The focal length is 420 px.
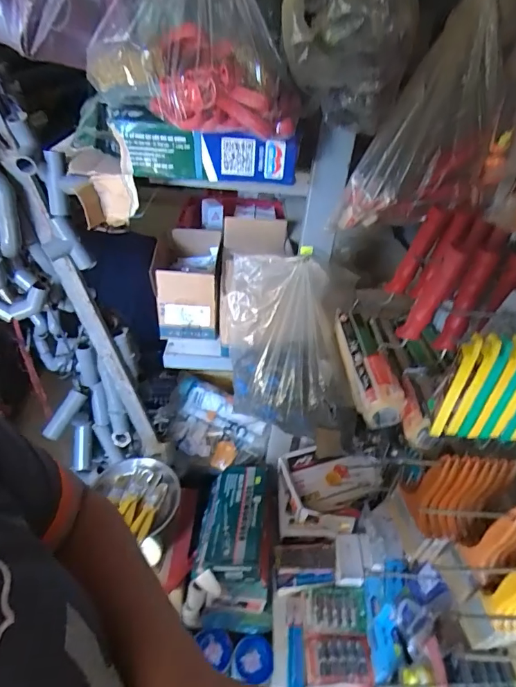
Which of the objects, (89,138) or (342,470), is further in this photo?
(342,470)

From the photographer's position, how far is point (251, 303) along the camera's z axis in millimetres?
838

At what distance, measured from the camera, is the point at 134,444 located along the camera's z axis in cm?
109.2

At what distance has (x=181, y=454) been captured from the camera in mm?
1198

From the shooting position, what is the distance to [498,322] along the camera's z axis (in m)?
0.463

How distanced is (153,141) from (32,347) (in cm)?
64.1

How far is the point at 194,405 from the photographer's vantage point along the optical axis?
1.242 m

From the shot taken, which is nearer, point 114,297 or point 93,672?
point 93,672

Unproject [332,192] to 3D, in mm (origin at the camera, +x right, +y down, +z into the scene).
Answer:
(130, -262, 728)

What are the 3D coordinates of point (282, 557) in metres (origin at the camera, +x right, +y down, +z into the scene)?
(0.061, 0.533, 1.048)

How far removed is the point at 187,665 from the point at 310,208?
676 millimetres

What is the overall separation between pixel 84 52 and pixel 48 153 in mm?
164

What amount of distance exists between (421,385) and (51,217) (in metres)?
0.670

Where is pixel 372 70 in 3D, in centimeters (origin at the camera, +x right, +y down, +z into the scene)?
(13.0, -31.0, 47.4)

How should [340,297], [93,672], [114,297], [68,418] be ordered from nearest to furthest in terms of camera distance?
[93,672] → [340,297] → [68,418] → [114,297]

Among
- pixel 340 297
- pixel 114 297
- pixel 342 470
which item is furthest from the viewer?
pixel 114 297

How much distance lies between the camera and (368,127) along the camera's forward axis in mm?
597

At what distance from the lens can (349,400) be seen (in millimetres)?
824

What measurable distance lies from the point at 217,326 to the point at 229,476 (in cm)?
42.7

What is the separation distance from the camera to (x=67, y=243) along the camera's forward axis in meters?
0.754

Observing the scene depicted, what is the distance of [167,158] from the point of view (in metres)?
0.605

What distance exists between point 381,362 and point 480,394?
8.56 inches

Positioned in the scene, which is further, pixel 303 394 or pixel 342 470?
pixel 342 470
